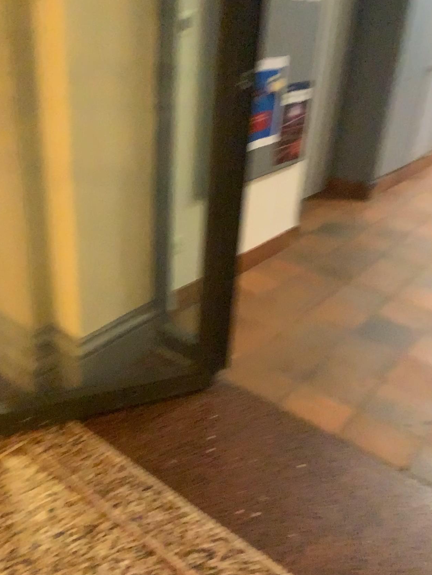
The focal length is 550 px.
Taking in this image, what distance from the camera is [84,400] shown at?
1.97 metres

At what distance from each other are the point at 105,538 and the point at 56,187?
1.10 m

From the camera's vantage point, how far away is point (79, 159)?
5.85 feet

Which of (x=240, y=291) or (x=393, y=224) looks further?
(x=393, y=224)

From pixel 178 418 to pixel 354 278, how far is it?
5.11 ft

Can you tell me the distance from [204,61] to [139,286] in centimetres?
98

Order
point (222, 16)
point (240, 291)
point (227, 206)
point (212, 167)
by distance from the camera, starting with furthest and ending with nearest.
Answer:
point (240, 291) → point (227, 206) → point (212, 167) → point (222, 16)

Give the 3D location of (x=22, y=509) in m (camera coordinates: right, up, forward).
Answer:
(-0.57, -0.66, 1.65)

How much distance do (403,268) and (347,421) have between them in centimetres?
154

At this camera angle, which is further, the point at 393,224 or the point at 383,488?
the point at 393,224

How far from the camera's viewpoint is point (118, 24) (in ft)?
5.65

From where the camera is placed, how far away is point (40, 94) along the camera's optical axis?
67.7 inches

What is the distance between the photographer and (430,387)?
91.3 inches

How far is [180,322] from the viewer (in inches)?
95.6

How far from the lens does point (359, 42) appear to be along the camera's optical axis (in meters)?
4.09

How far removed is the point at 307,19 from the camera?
9.15 ft

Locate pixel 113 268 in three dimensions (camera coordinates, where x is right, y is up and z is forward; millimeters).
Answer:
(-392, 73, 2103)

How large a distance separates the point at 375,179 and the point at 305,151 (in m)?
1.35

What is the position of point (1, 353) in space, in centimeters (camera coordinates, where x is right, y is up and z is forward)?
(-72, -22, 184)

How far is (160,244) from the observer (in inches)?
86.8

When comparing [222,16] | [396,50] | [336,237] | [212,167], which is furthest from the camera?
[396,50]

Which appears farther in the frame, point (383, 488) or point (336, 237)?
point (336, 237)

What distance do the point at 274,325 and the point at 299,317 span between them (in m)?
0.16
